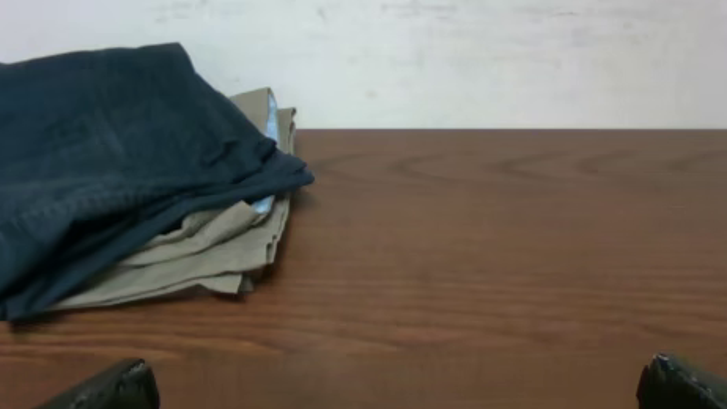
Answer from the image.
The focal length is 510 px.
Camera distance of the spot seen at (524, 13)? ~54.9cm.
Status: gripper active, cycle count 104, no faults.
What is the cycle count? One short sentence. The cycle count is 104.
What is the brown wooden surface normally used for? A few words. Putting things on
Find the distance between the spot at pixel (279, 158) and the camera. ~44.5cm.
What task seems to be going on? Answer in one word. Folding
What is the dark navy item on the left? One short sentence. It is a piece of fabric, probably a garment.
